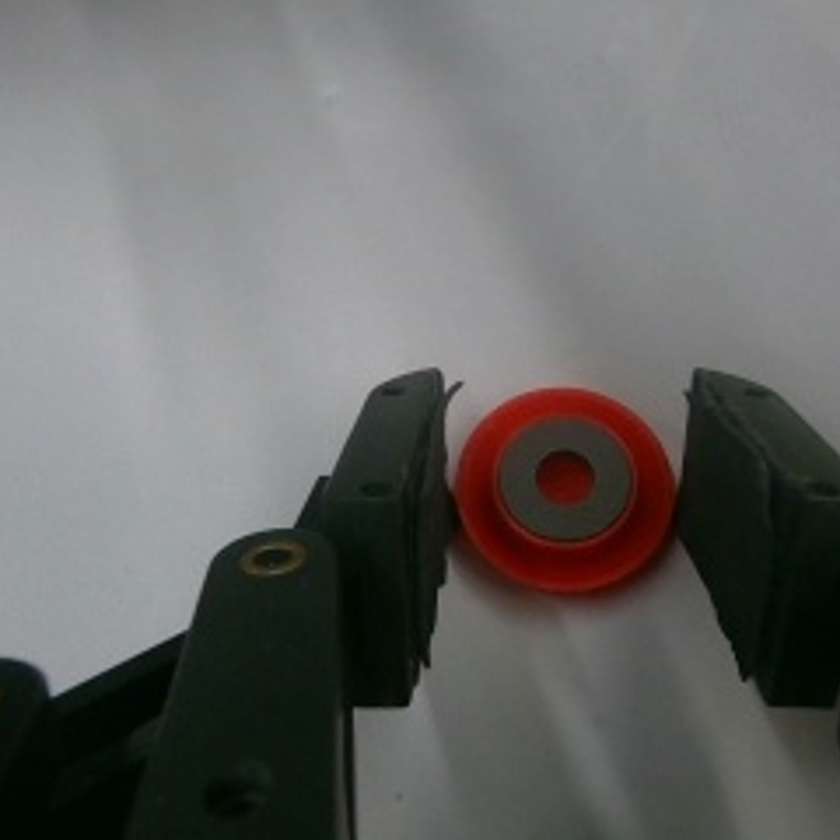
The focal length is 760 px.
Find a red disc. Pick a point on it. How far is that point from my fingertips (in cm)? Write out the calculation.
Where the fingertips would meet: at (566, 463), depth ≈ 11.2 cm
Red disc: at (551, 565), depth ≈ 10.0 cm
Forward = object depth - fingertip depth = 10.0 - 11.2 = -1.2 cm
Right of the fingertips ≈ -0.3 cm
Down from the fingertips ≈ 1.3 cm
Distance = sqrt(forward^2 + right^2 + down^2) = sqrt((-1.2)^2 + (-0.3)^2 + 1.3^2) = 1.8 cm
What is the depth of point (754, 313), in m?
0.123
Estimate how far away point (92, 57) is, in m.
0.150
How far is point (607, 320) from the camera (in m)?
0.122
